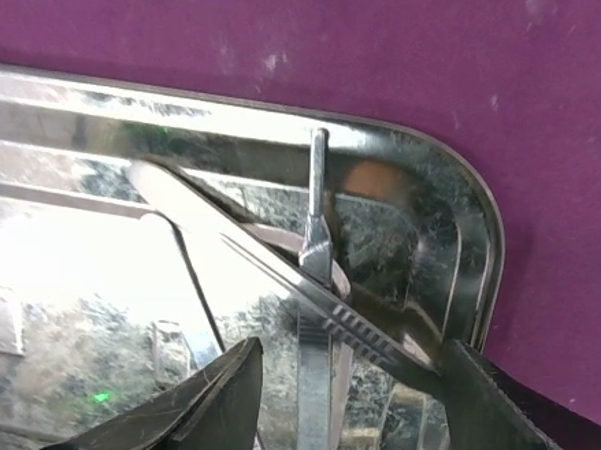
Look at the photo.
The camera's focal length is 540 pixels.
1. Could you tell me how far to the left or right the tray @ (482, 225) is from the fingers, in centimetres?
Should be 3.5 cm right.
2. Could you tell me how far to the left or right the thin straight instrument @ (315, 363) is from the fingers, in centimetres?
Should be 1.1 cm left.
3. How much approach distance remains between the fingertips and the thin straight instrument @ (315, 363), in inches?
About 0.3 in.
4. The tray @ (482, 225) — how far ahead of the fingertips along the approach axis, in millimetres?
Around 23 mm to go.
